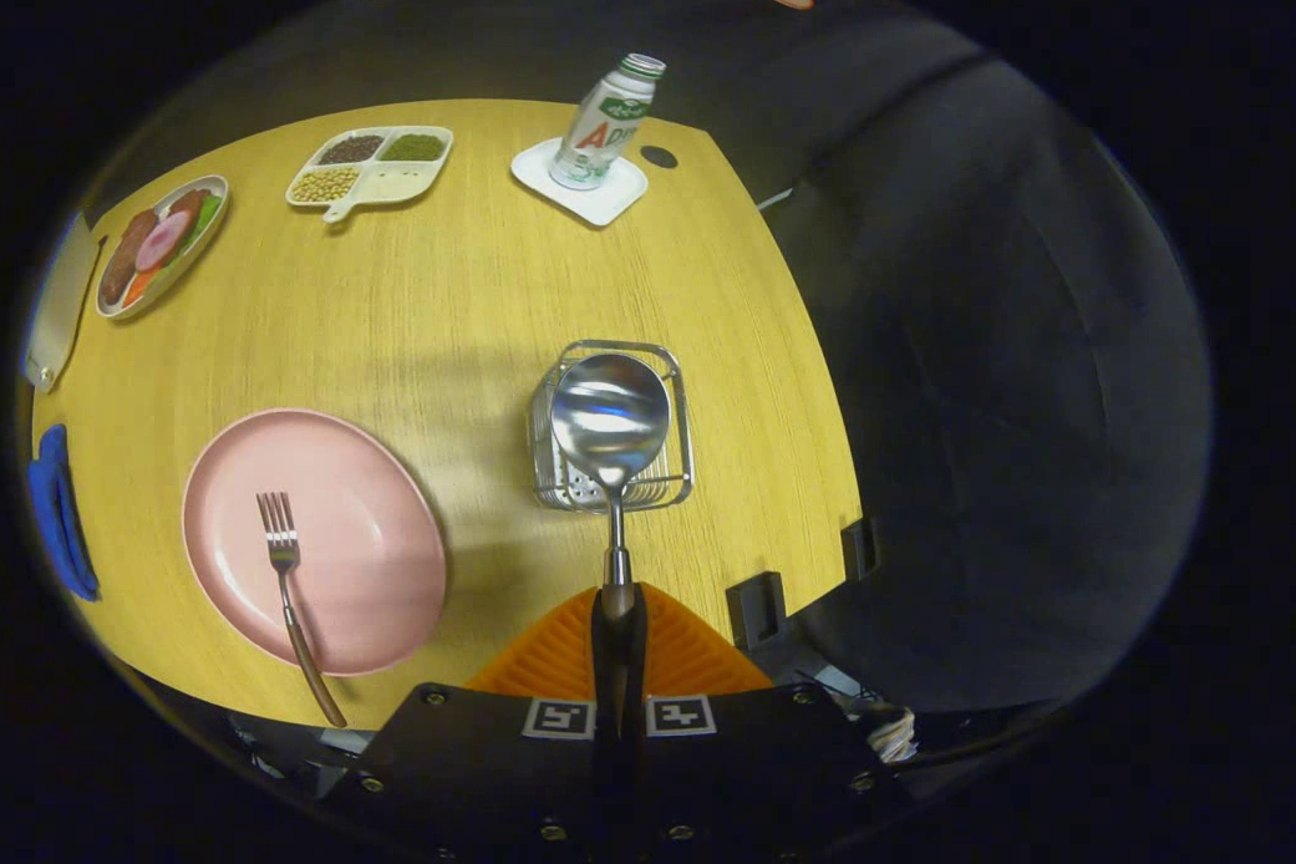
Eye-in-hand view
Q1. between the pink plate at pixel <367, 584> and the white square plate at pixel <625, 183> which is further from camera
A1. The white square plate.

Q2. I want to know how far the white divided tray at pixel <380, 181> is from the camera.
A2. ~0.270m.

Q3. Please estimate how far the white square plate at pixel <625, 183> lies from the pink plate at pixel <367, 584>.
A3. ~0.511m.

